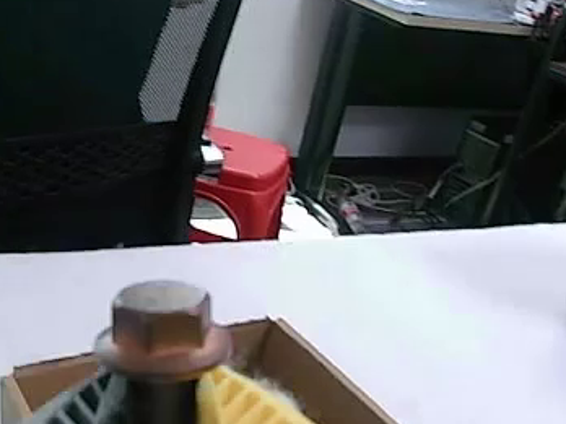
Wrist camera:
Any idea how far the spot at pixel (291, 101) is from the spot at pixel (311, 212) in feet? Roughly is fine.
roughly 1 foot
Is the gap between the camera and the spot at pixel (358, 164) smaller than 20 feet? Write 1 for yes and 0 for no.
1
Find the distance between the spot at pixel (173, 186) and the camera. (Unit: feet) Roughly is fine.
roughly 3 feet
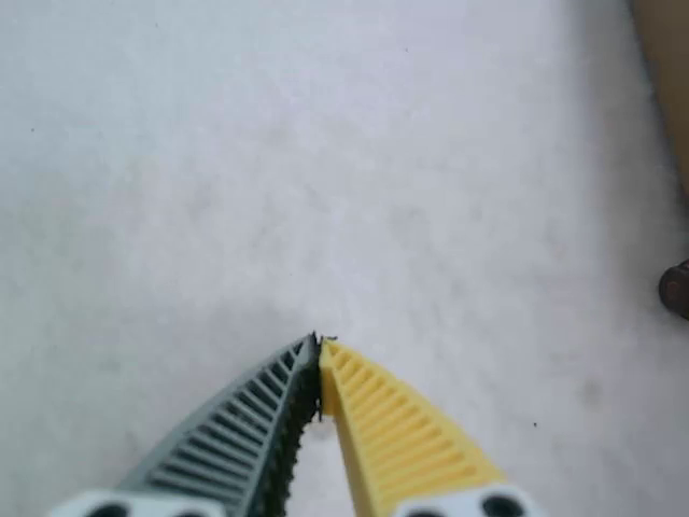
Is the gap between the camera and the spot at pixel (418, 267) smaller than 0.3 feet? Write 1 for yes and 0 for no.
0
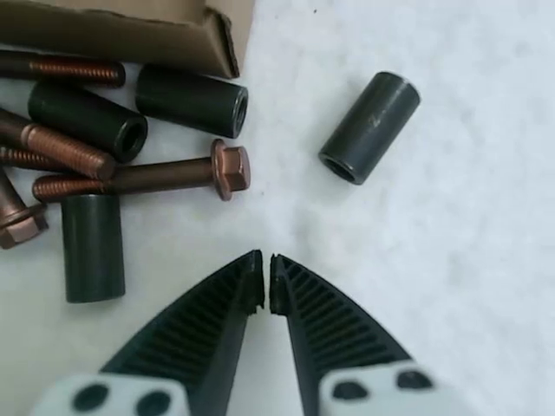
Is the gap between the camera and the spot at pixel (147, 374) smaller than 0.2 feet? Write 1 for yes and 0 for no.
0
